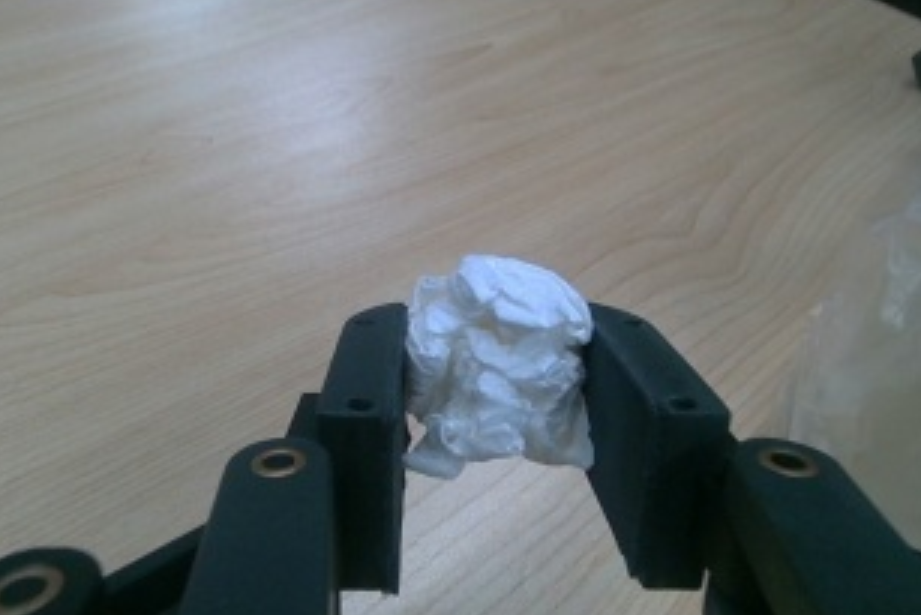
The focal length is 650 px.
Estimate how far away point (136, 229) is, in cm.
24.2
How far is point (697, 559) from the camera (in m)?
0.078
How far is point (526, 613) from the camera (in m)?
0.171
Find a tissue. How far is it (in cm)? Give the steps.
Pixel: (499, 316)
Edge pixels: (499, 259), (499, 457)
Size in pixels = 457 - 259 = 198 px
True size ≈ 3.0 cm
Distance = focal length × true size / size in pixels = 650 × 3.0 / 198 = 9.8 cm
